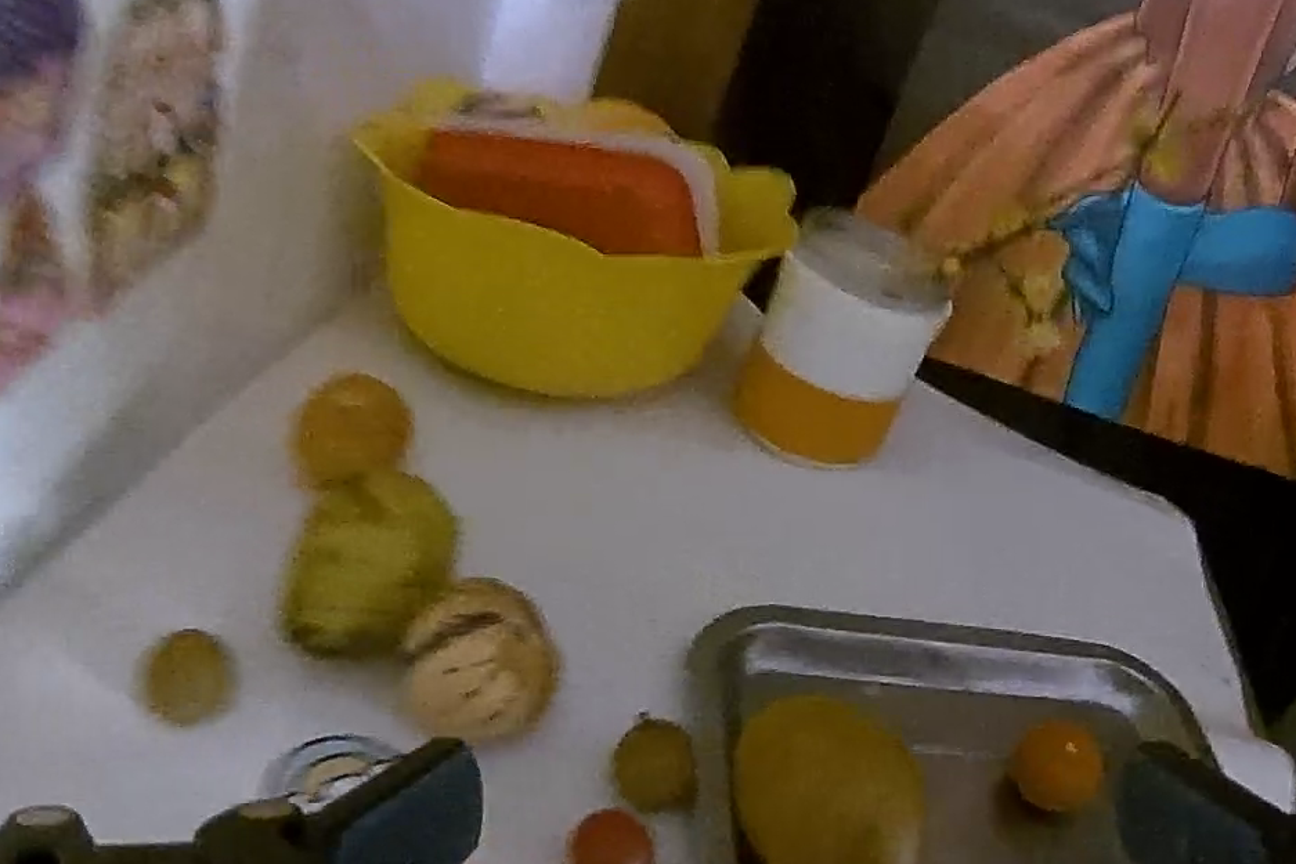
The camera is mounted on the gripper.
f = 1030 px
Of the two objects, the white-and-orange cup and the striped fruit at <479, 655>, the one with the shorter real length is the striped fruit.
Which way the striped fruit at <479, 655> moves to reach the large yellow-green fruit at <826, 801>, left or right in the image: right.
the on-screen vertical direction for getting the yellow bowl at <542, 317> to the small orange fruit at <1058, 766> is down
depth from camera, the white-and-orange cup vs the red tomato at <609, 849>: farther
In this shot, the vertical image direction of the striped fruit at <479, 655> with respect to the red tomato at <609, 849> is up.
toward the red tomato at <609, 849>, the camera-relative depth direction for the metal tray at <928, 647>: closer
